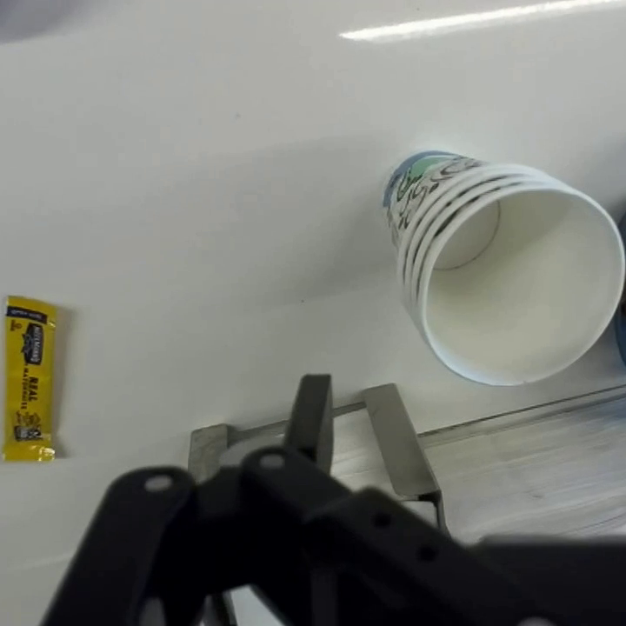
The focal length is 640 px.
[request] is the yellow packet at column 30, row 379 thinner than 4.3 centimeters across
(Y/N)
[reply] Y
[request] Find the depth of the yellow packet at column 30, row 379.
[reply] It's about 37.0 centimeters away.
